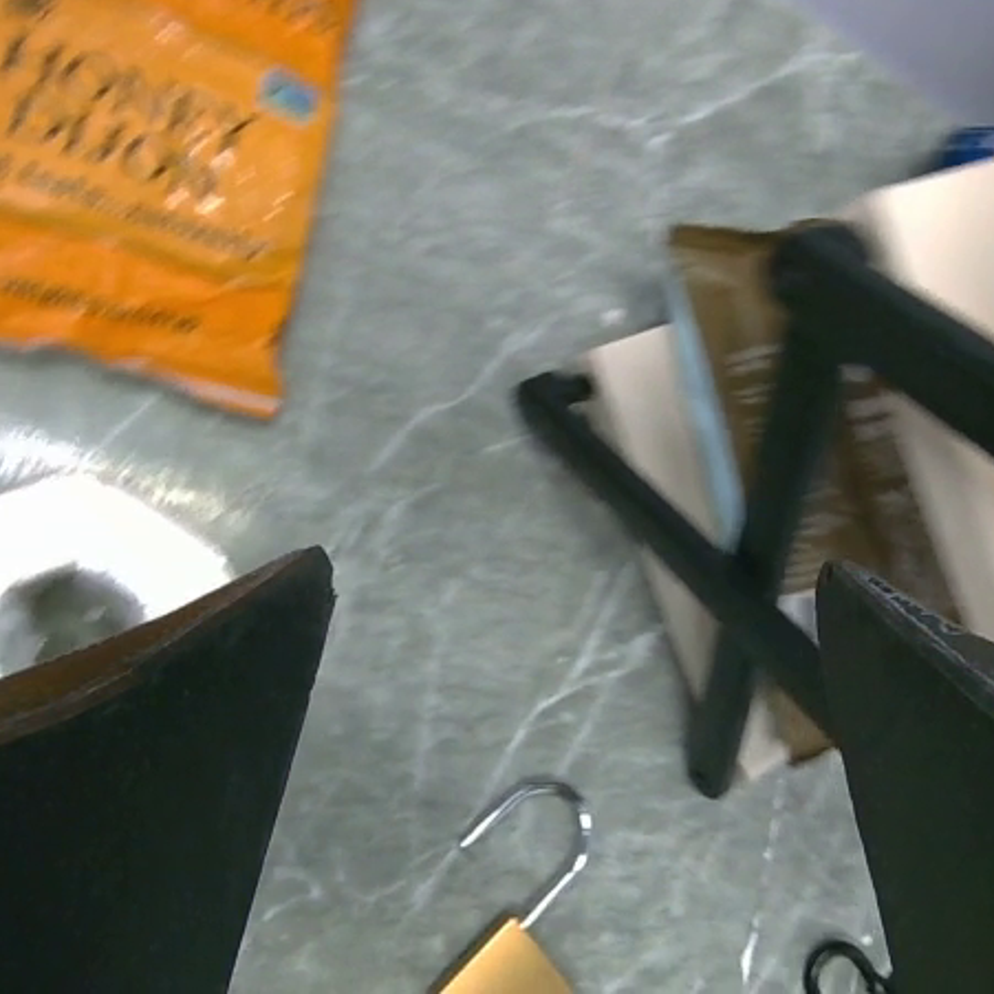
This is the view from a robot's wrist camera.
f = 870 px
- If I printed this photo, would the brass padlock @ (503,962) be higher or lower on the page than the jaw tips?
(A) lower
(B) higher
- (A) lower
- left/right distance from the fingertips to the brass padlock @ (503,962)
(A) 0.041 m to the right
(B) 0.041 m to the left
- (B) 0.041 m to the left
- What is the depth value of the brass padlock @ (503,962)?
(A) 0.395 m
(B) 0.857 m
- (A) 0.395 m
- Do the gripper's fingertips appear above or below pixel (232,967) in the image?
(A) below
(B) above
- (B) above
